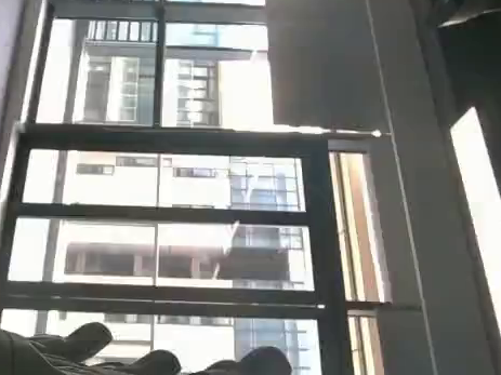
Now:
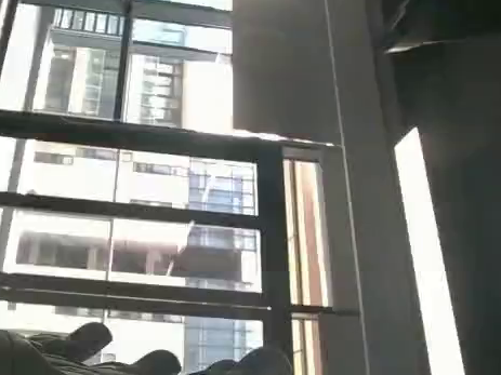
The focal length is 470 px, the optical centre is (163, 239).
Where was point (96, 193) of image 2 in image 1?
[139, 200]
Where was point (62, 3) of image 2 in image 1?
[95, 15]
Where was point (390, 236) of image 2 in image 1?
[448, 224]
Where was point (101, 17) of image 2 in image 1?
[134, 25]
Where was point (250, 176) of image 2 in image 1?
[293, 173]
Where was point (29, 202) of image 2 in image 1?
[74, 212]
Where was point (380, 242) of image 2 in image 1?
[438, 232]
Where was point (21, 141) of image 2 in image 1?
[63, 153]
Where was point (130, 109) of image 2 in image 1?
[167, 115]
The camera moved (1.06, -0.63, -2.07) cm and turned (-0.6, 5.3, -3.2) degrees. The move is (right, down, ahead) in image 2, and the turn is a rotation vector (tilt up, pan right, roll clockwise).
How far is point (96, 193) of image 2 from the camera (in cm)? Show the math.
Same point in image 1: (139, 200)
Lens distortion: small
Corrected for the turn = (139, 200) rotated by (0.6, -5.3, 3.2) degrees = (97, 192)
Disparity in x = 97 - 96 = 1 px, too small to triangulate
Estimated depth ≈ 306.2 cm
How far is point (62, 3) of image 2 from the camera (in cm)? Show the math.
Same point in image 1: (95, 15)
Lens distortion: small
Corrected for the turn = (95, 15) rotated by (0.6, -5.3, 3.2) degrees = (63, 0)
Disparity in y = 0 - 3 = -3 px, too small to triangulate
Estimated depth ≈ 362.0 cm
